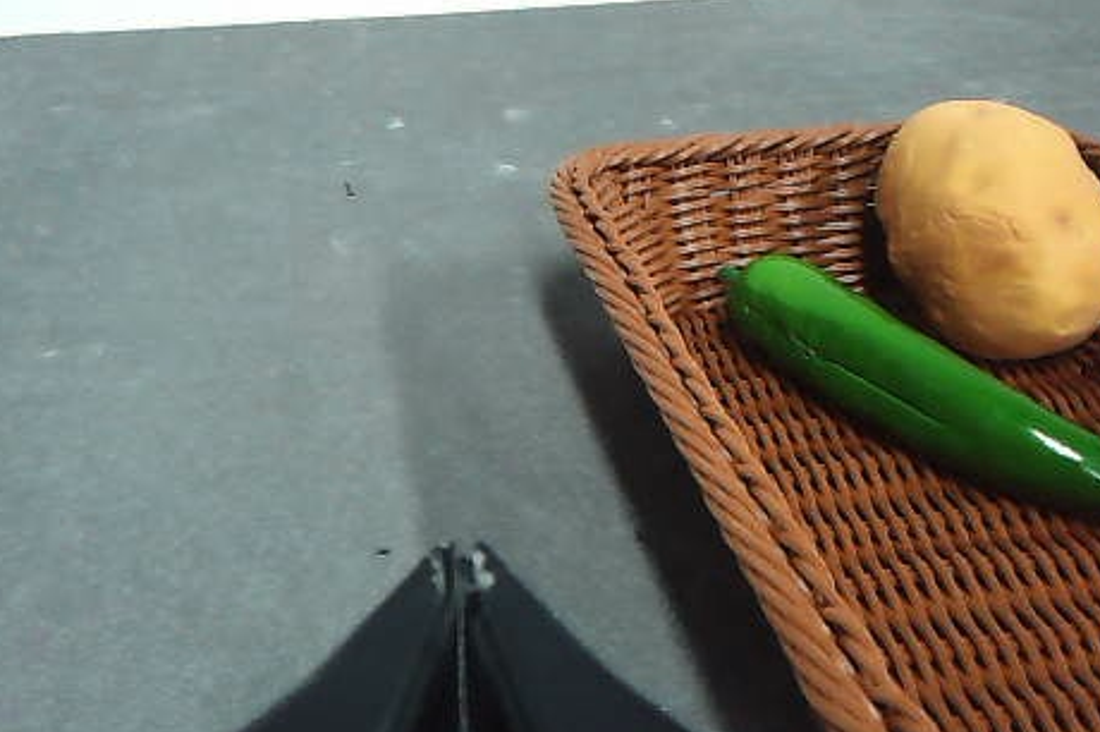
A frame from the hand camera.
Prompt: Suppose the picture is rotated 270 degrees counterclockwise. Is the wicker basket at x=976, y=635 then in the bottom or top half?
Response: bottom

Prompt: Suppose a camera move to centre the round yellow-orange potato is too small. Which side of centre will the round yellow-orange potato still be on, right or left?
Response: right

